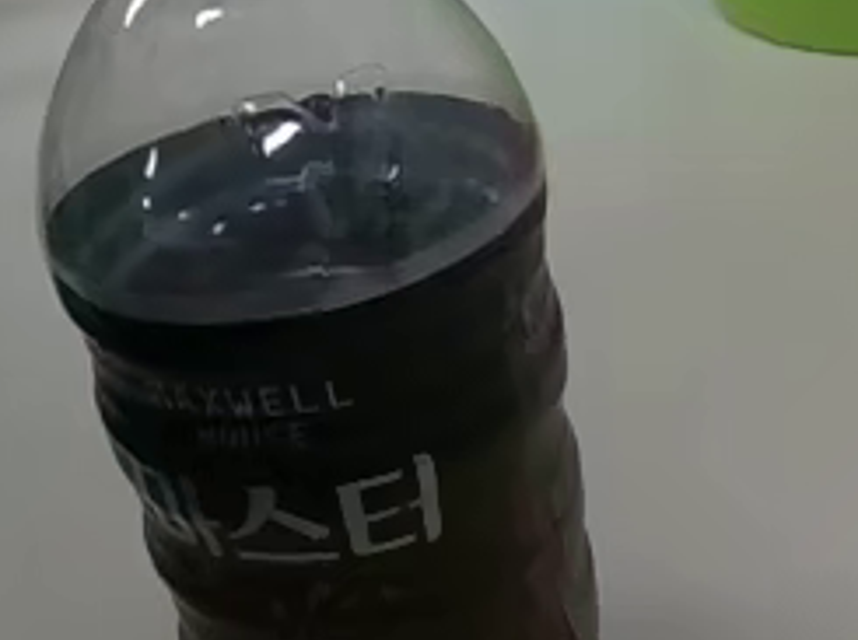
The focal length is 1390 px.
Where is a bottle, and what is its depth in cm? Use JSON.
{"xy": [299, 243], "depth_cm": 16.2}
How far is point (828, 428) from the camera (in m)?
0.323
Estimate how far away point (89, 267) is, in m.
0.169
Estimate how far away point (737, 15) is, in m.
0.542
